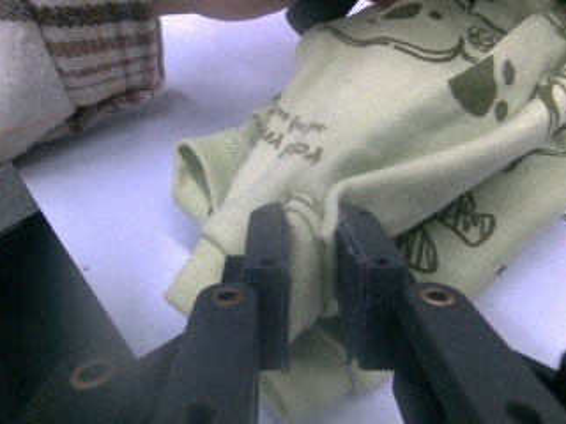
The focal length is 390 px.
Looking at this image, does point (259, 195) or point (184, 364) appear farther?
point (259, 195)

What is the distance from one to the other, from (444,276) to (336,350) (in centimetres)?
4.3

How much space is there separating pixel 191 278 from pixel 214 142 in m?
0.055

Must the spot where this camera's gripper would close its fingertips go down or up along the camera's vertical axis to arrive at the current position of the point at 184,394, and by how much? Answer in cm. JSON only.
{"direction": "down", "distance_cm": 1.7}

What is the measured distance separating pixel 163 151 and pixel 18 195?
1.095 m

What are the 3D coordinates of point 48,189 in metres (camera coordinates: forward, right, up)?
(0.181, -0.113, 0.011)

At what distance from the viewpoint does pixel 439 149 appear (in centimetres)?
13.3

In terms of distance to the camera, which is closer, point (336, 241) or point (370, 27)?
point (336, 241)

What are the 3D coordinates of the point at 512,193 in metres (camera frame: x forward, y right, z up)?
(0.139, 0.082, 0.007)

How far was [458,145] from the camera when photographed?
0.423 ft

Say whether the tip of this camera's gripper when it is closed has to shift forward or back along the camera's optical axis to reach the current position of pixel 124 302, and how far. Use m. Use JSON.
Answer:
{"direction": "forward", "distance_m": 0.034}

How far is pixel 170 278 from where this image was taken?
151mm

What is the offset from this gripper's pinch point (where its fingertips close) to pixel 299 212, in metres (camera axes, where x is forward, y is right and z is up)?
(-0.013, -0.002, 0.006)

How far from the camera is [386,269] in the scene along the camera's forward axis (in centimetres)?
7.4

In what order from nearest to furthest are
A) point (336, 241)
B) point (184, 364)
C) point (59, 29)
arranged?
1. point (184, 364)
2. point (336, 241)
3. point (59, 29)

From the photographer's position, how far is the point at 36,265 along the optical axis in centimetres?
28.1

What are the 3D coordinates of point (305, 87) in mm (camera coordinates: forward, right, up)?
(144, 8, 47)

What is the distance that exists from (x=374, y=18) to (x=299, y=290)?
0.404 feet

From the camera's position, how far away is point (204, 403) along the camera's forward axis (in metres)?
0.048

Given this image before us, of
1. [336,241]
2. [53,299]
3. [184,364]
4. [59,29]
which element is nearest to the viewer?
[184,364]

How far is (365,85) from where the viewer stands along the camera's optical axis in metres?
0.139

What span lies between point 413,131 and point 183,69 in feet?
0.501

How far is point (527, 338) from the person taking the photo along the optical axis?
0.425 ft

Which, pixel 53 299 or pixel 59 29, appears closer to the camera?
pixel 59 29

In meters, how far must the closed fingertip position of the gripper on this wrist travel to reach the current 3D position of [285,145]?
0.030

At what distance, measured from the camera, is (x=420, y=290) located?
0.072m
